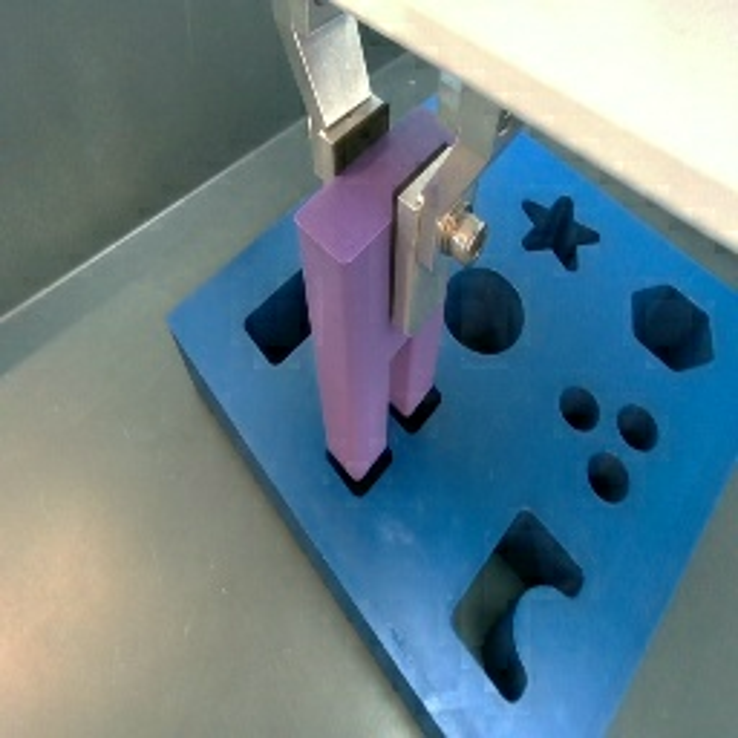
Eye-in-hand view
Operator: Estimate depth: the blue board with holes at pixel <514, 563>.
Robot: 22.0 centimeters.
